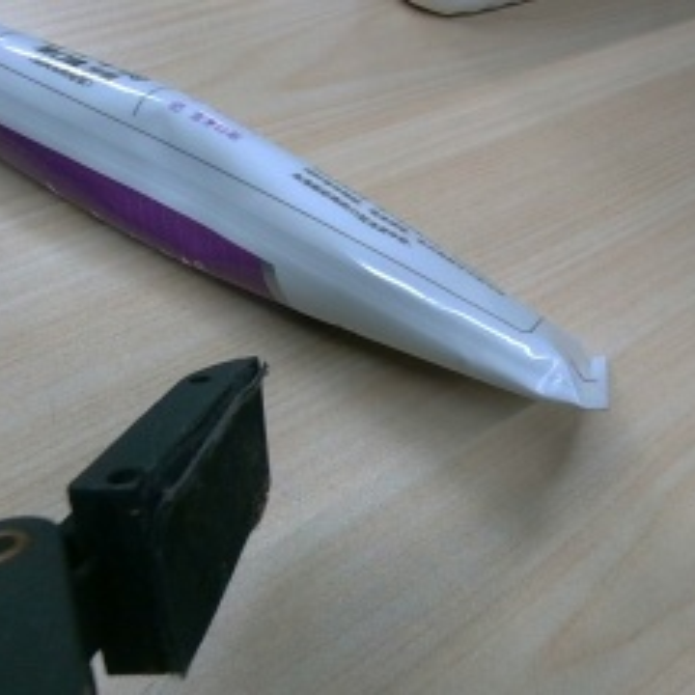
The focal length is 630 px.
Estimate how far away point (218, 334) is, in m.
0.149
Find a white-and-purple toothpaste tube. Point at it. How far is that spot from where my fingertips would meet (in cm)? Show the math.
Where the fingertips would meet: pixel (496, 389), depth ≈ 11.4 cm
White-and-purple toothpaste tube: pixel (221, 198), depth ≈ 14.1 cm
Forward = object depth − fingertip depth = 14.1 − 11.4 = 2.7 cm
Right of the fingertips ≈ -6.0 cm
Down from the fingertips ≈ -4.1 cm
Distance = √(forward² + right² + down²) = √(2.7² + (-6.0)² + (-4.1)²) = 7.8 cm
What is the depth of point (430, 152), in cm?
19.5
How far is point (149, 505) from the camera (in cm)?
6.2
